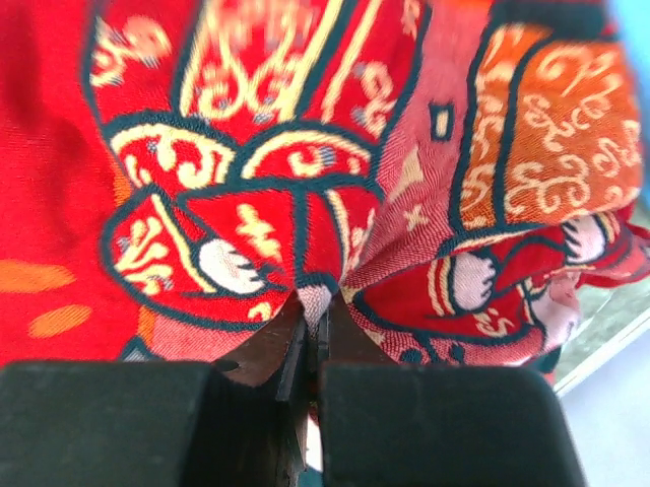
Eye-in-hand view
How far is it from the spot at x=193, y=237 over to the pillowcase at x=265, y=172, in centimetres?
3.8 centimetres
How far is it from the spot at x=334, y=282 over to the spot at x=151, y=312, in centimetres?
7.8 centimetres
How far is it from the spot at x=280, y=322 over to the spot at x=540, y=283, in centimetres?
12.4 centimetres
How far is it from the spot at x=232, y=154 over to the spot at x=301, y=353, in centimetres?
8.1 centimetres
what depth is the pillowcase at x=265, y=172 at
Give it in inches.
5.3 inches
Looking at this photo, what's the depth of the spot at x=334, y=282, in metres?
0.126 metres
